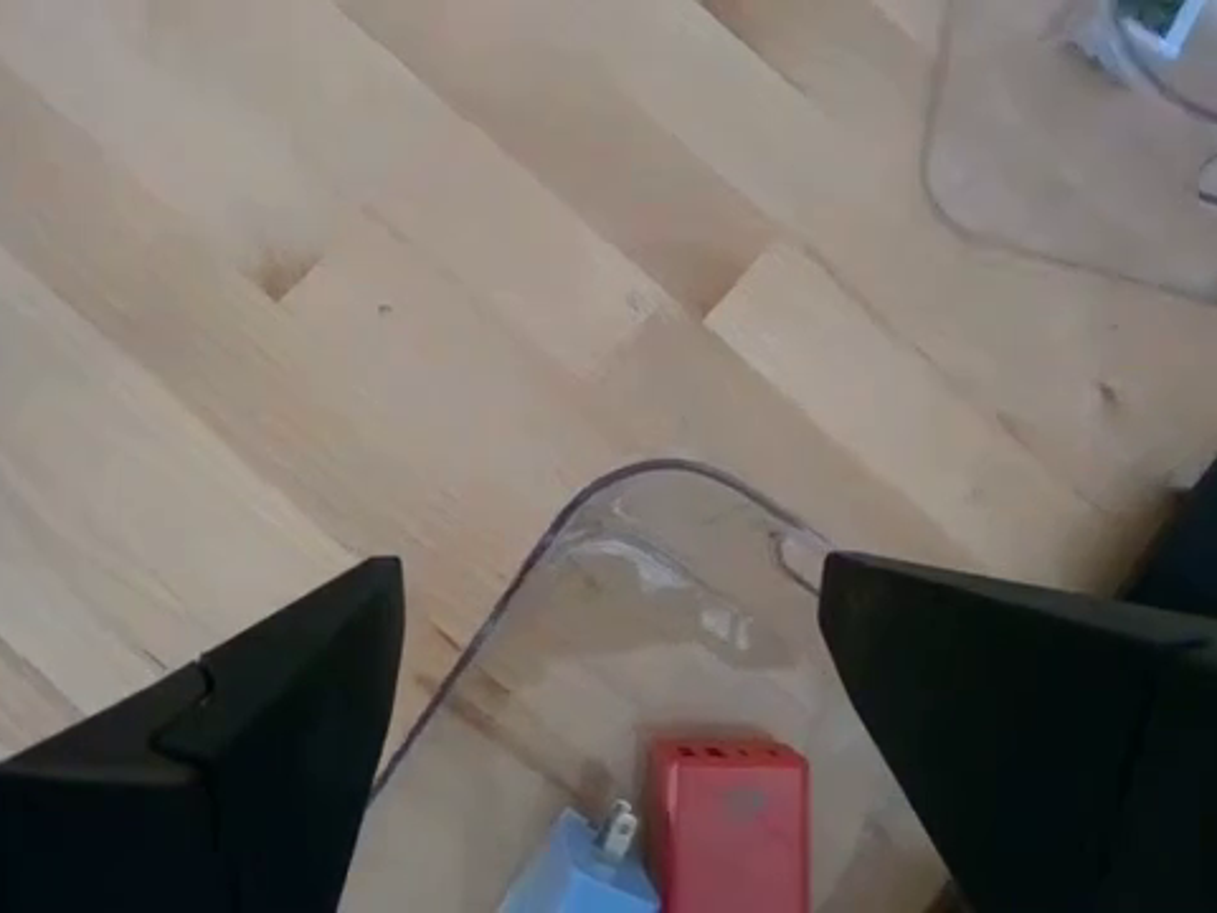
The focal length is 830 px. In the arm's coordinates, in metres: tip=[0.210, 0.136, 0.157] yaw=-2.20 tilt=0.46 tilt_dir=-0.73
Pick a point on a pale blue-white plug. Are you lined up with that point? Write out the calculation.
Pale blue-white plug: at (589, 871)
Spot straight below the gripper: (552, 556)
Offset right in the picture ≈ 0.008 m
Offset up in the picture ≈ -0.086 m
Picture right, in the arm's axes = (cos(yaw), sin(yaw)) = (cos(-2.20), sin(-2.20)) = (-0.589, -0.808)
Picture up, in the arm's axes = (-sin(yaw), cos(yaw)) = (0.808, -0.589)
Move = offset right × picture right + offset up × picture up = 0.008 × (-0.589, -0.808) + (-0.086) × (0.808, -0.589) = (-0.074, 0.044) m
Goal = tip + move = (0.210, 0.136) + (-0.074, 0.044) = (0.136, 0.180) m
Distance to move = √((-0.074)² + 0.044²) = 0.086 m
Lined up (within 0.02 m)? 0.086 ≥ 0.02, so no
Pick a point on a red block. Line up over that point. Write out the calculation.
Red block: at (728, 810)
Spot straight below the gripper: (552, 556)
Offset right in the picture ≈ 0.053 m
Offset up in the picture ≈ -0.076 m
Picture right, in the arm's axes = (cos(yaw), sin(yaw)) = (cos(-2.20), sin(-2.20)) = (-0.589, -0.808)
Picture up, in the arm's axes = (-sin(yaw), cos(yaw)) = (0.808, -0.589)
Move = offset right × picture right + offset up × picture up = 0.053 × (-0.589, -0.808) + (-0.076) × (0.808, -0.589) = (-0.093, 0.002) m
Goal = tip + move = (0.210, 0.136) + (-0.093, 0.002) = (0.117, 0.138) m
Distance to move = √((-0.093)² + 0.002²) = 0.093 m
Lined up before moving (within 0.02 m)? 0.093 ≥ 0.02, so no
